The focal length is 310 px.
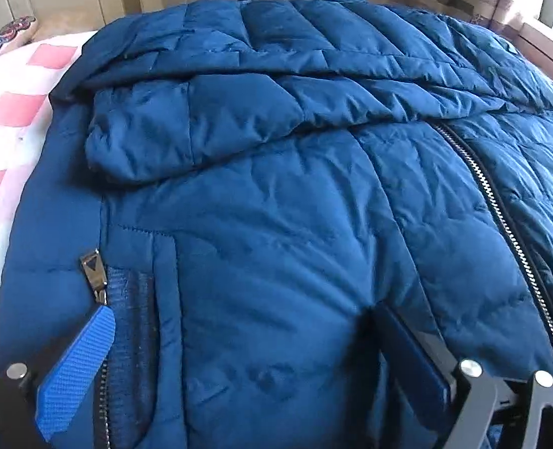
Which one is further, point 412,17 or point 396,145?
point 412,17

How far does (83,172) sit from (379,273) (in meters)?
0.156

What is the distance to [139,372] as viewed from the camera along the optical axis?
0.314 feet

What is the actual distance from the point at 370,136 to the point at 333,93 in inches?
1.19

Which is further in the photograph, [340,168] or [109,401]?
[340,168]

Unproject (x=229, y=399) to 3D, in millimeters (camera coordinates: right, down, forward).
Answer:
(-14, 58, 90)

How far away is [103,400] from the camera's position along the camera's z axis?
0.087 metres

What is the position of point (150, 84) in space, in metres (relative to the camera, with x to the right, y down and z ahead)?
(-0.072, -0.083, 0.158)

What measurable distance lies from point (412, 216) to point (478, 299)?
4.9 cm

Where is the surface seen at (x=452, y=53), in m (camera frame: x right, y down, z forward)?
(0.149, -0.136, 0.196)

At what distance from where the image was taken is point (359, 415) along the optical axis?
0.298 ft

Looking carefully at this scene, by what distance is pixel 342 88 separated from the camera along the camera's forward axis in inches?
6.30

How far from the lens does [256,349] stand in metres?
0.101

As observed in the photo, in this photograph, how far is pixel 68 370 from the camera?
6.7cm

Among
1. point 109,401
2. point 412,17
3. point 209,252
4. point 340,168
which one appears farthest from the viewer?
point 412,17

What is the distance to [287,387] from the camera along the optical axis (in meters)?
0.094

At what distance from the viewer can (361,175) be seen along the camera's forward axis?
14.2 cm

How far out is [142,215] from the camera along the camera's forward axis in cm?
13.2

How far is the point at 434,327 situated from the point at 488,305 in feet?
0.093

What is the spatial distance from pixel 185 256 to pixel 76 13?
1.053 meters

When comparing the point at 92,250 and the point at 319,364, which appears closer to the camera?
the point at 319,364

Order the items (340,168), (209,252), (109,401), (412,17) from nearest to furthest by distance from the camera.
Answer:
(109,401)
(209,252)
(340,168)
(412,17)

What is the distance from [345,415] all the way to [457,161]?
0.141m
